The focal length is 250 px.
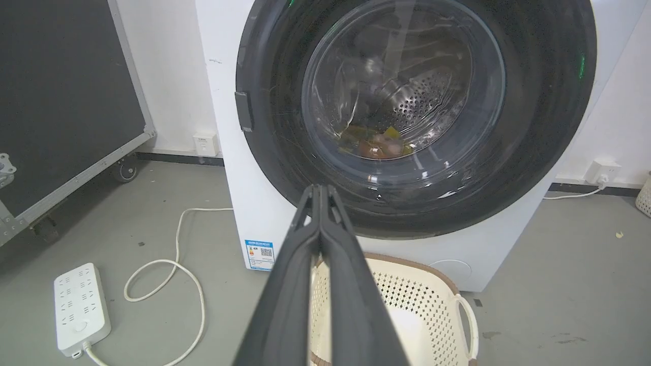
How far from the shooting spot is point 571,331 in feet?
1.837

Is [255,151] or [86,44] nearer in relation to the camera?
[255,151]

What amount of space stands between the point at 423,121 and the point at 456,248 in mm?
295

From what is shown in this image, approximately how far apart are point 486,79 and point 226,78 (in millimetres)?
405

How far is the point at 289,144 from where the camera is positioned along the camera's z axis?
42.6cm

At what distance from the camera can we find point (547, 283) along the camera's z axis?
668 mm

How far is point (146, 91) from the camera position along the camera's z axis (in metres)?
1.008

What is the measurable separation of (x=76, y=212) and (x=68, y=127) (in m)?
0.357

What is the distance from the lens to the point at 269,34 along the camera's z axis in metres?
0.338

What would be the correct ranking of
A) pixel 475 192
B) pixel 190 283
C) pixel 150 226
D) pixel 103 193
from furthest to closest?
pixel 103 193, pixel 150 226, pixel 190 283, pixel 475 192

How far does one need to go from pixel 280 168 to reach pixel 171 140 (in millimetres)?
931

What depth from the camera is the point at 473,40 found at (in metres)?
0.342

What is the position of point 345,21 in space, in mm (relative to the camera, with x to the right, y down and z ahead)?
(31, -219, 346)

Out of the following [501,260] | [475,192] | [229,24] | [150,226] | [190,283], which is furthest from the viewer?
[150,226]

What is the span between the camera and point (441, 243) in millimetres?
538

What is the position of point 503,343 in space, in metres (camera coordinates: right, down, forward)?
(0.411, 0.379, 0.546)

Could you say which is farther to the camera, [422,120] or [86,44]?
[86,44]

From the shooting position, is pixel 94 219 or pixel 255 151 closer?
pixel 255 151

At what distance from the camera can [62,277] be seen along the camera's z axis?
24.72 inches

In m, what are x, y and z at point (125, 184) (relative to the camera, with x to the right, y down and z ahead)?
(-0.838, 0.032, 1.041)

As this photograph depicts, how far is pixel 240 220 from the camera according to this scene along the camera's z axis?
56.5cm

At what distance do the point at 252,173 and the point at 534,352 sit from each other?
0.733 meters

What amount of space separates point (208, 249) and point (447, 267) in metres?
0.664
